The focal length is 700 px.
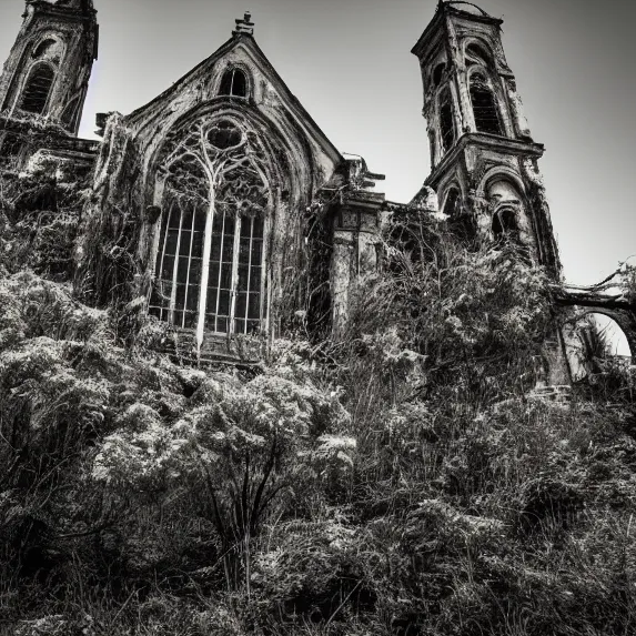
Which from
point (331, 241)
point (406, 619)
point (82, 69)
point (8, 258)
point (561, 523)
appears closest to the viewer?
point (406, 619)

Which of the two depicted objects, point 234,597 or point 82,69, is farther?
point 82,69

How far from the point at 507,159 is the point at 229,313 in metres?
10.7

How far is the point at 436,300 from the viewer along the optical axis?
13444mm

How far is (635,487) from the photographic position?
8993mm

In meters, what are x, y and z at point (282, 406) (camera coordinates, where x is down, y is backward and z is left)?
(0.93, -7.34, 0.37)

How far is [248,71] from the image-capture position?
18.6 metres

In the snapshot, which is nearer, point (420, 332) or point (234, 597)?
point (234, 597)

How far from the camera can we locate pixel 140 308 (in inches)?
509

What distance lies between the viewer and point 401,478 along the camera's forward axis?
352 inches

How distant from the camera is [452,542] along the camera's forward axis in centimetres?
771

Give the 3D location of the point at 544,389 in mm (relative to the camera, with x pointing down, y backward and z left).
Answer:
(1489, -14644, -4751)

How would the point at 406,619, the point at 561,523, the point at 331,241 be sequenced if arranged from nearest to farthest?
the point at 406,619
the point at 561,523
the point at 331,241

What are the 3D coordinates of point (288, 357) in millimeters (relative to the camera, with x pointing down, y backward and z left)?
(491, -8590, 369)

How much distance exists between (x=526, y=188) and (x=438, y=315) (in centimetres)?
917

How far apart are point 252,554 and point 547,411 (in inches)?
233

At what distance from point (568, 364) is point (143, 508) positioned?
462 inches

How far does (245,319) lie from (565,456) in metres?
7.54

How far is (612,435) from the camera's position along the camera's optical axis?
11158 millimetres

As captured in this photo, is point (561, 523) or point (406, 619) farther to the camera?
point (561, 523)

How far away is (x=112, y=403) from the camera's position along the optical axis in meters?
8.71

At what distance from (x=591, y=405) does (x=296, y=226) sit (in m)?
7.43

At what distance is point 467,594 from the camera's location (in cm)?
710
